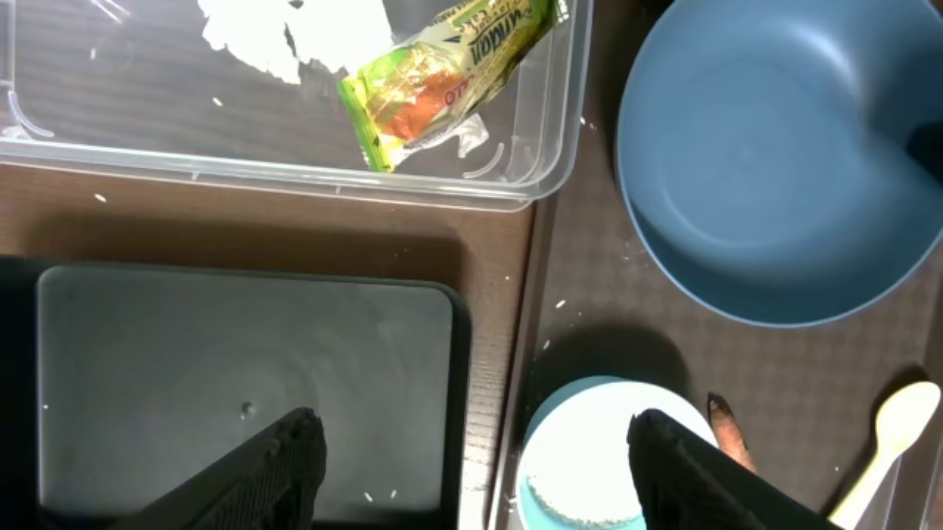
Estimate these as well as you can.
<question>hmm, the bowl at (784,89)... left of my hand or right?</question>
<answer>right</answer>
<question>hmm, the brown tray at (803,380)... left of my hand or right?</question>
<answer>right</answer>
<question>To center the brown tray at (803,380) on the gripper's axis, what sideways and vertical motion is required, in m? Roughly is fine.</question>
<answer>right 0.23 metres, then down 0.14 metres</answer>
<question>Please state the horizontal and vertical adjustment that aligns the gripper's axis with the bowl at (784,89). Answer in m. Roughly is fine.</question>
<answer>right 0.19 metres, then up 0.04 metres</answer>
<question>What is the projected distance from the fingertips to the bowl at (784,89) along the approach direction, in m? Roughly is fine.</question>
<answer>about 0.25 metres</answer>
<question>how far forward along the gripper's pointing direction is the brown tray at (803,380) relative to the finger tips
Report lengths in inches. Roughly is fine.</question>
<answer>about 7 inches</answer>
